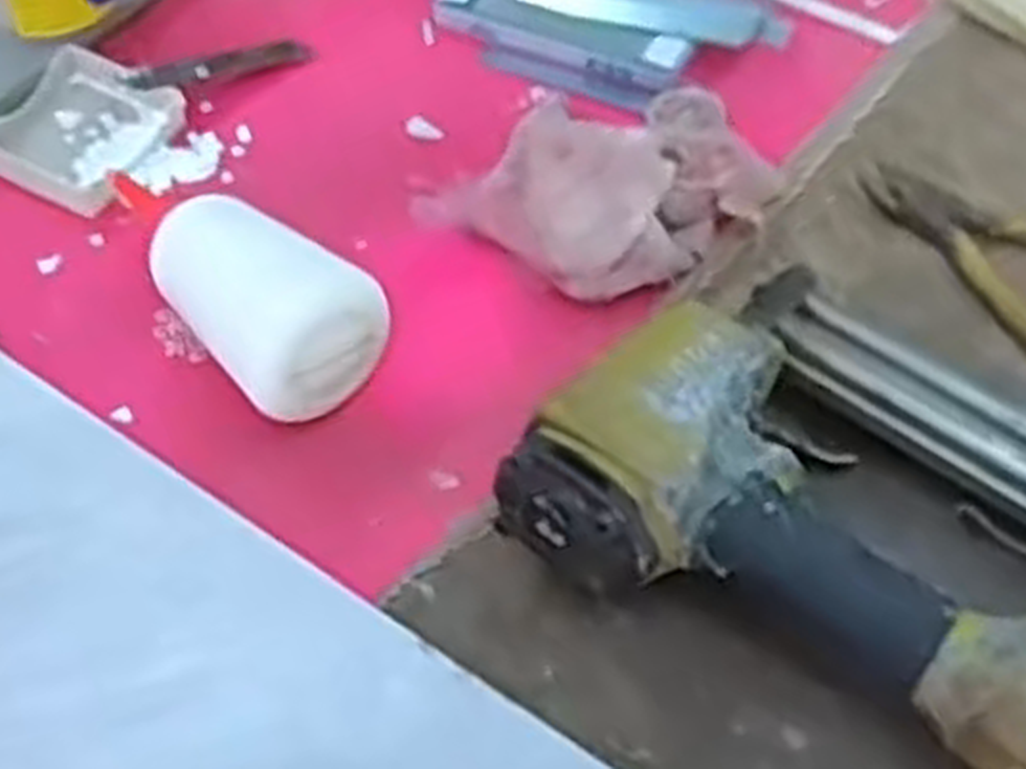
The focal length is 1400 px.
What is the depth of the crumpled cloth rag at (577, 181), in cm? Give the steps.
Opposite edges: (414, 212), (784, 179)
True span ~ 15.6 cm
Apparent span = sqrt((784 - 414)**2 + (212 - 179)**2) = 371 px
Distance = focal length * true span / apparent span = 1400 * 15.6 / 371 = 58.9 cm
